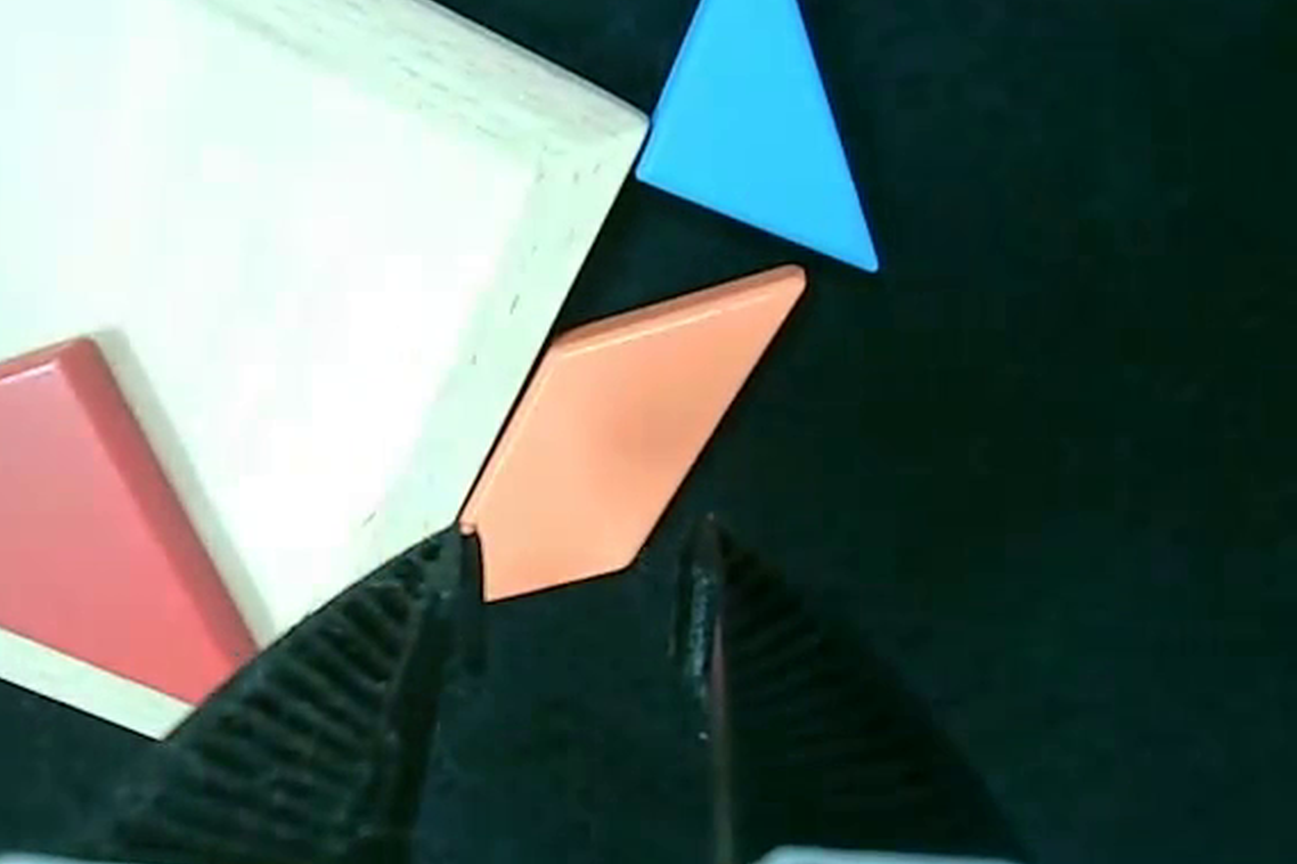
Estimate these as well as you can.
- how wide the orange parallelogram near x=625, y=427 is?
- 26 mm wide.
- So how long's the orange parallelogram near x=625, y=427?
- About 55 mm, I think.
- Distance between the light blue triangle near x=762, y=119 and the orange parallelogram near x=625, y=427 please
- They're about 45 mm apart.
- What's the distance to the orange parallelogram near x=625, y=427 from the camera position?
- Estimated at 146 mm.
